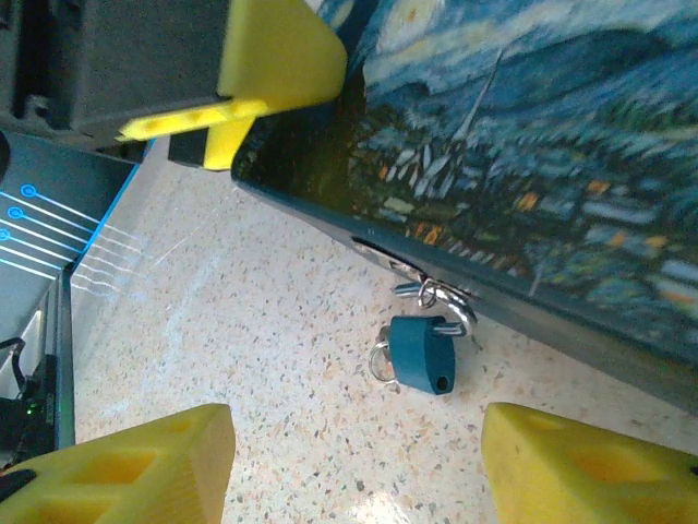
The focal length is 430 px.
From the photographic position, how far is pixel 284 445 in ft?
0.61

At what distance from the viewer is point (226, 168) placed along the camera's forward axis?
185mm

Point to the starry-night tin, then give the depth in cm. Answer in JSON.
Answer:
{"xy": [567, 142], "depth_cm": 6.4}

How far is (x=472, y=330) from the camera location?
5.53 inches

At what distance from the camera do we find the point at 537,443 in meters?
0.07

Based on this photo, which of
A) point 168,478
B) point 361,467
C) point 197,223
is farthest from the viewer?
point 197,223

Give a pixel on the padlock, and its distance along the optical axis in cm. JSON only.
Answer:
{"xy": [423, 355], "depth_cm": 13.0}

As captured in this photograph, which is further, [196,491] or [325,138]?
[325,138]

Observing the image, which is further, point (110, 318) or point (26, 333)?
point (26, 333)

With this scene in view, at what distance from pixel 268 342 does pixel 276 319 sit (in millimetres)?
13

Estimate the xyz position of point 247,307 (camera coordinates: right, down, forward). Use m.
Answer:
(-0.061, 0.024, 0.252)

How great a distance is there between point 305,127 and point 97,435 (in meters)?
0.31

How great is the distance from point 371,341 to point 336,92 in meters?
0.10

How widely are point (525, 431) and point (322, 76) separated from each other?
0.325 feet

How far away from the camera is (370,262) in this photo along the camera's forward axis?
0.20m

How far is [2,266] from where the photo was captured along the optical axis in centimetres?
61.7

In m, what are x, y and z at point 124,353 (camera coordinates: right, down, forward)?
(-0.186, 0.072, 0.350)

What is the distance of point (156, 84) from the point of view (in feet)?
0.32

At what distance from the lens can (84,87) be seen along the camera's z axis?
97 mm

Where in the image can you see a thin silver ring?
(380, 361)
